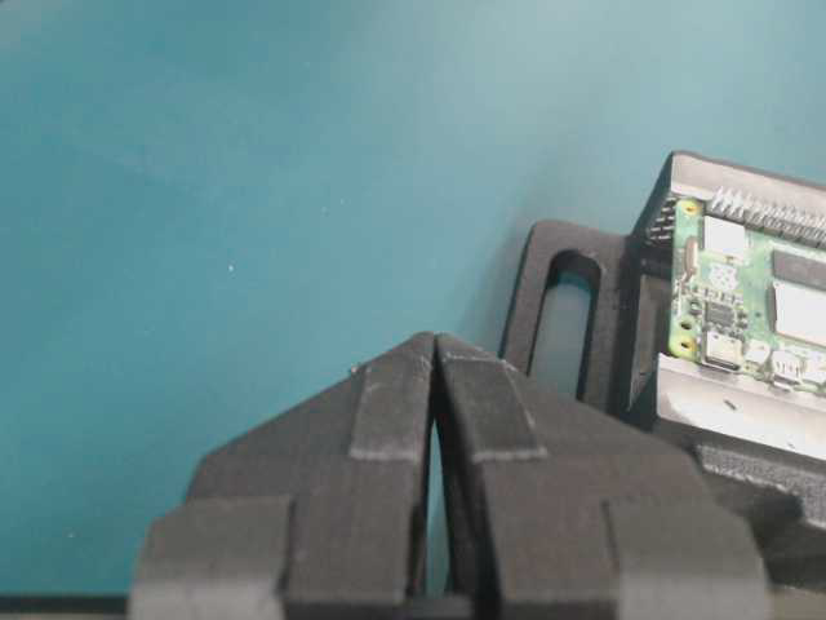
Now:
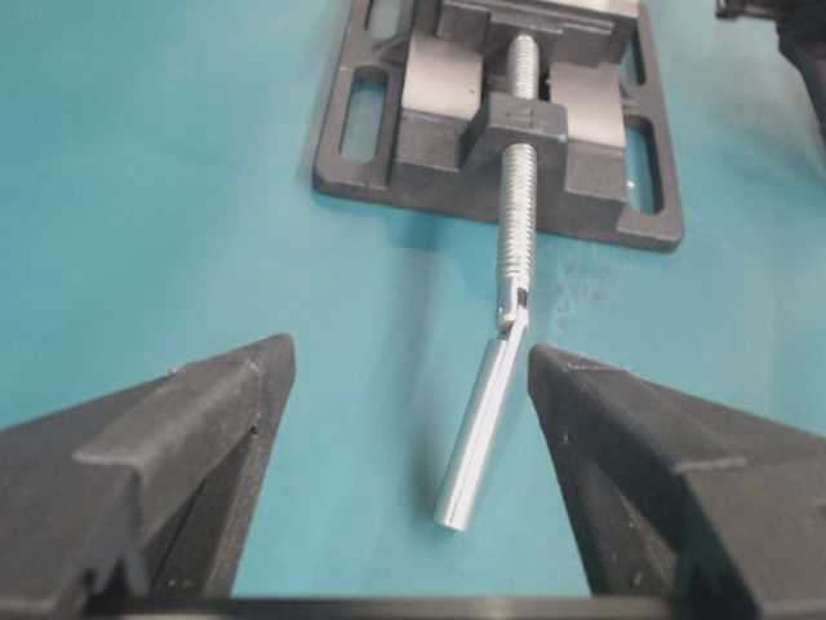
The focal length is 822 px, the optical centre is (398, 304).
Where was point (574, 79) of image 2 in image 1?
out of view
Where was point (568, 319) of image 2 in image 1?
out of view
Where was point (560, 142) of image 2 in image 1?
out of view
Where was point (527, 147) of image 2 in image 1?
out of view
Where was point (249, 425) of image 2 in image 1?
on the gripper
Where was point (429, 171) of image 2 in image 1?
out of view
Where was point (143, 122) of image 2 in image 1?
out of view
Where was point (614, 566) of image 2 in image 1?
on the gripper
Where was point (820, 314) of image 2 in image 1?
out of view
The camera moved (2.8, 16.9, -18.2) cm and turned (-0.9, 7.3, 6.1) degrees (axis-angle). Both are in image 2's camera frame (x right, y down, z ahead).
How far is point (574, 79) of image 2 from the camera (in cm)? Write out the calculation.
Match in image 1: out of view, so can't triangulate
Estimated depth ≈ 35.9 cm
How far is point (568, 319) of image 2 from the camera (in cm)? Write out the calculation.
Match in image 1: out of view, so can't triangulate
Estimated depth ≈ 31.3 cm
